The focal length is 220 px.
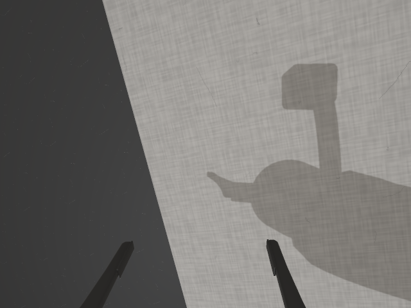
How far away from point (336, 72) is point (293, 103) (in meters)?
0.037

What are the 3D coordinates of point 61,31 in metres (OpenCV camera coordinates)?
(-0.562, -0.489, 0.932)

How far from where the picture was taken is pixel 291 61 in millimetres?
165

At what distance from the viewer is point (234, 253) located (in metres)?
0.210

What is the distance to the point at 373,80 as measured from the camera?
15.2 cm

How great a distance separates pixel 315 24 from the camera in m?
0.155

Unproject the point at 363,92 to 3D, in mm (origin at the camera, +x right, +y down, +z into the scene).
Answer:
(118, -46, 155)

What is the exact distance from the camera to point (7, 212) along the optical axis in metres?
1.223

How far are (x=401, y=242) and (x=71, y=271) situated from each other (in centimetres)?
141.9

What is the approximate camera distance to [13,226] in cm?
123.3

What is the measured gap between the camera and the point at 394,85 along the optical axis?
0.149 metres

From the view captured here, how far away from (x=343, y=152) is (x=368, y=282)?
117mm

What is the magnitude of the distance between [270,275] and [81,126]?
1.012m

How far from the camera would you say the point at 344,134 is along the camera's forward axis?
16.4 centimetres

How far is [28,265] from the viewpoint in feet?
4.145

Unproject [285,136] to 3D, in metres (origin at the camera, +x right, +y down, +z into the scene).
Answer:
(0.067, -0.015, 0.176)

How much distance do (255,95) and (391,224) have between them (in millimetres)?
151
